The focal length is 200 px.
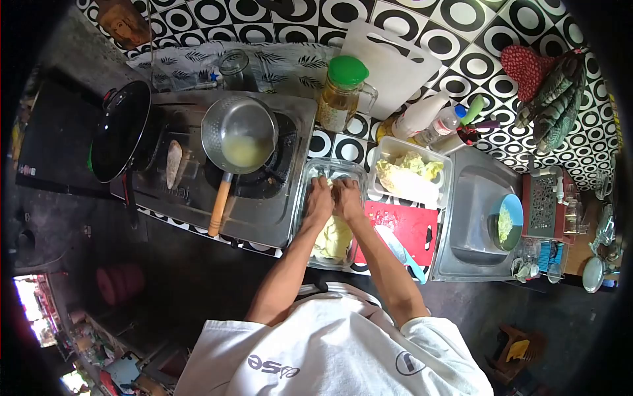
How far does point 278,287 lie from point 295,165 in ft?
0.873

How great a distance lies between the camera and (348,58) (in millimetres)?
348

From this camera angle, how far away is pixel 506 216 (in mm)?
509

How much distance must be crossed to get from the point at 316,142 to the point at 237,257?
3.602ft

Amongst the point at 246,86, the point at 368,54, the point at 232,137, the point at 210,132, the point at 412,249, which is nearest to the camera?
the point at 368,54

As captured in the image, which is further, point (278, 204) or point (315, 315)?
point (278, 204)

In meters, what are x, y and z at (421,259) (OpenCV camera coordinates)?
(0.335, 0.196, 0.570)

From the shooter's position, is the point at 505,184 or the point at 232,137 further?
the point at 505,184

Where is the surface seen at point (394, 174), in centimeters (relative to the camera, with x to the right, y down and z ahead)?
(18.1, -5.6, 45.2)

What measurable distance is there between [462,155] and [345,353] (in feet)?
2.354

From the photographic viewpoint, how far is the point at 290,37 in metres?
0.352

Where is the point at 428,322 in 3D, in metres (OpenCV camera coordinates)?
(0.185, 0.207, 0.256)

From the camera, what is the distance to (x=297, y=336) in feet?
0.870

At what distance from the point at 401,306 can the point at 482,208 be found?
20.83 inches

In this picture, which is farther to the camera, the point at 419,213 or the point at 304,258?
the point at 419,213

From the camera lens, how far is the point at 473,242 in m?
0.542

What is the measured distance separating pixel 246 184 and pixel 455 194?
2.136 feet

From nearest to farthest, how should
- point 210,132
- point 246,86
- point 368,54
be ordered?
point 368,54 → point 210,132 → point 246,86

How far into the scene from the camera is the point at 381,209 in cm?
57.8

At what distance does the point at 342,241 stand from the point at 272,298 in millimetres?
270

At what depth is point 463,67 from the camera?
0.948 ft

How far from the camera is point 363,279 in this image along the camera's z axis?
57.1 cm

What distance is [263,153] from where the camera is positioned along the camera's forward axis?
0.438 metres
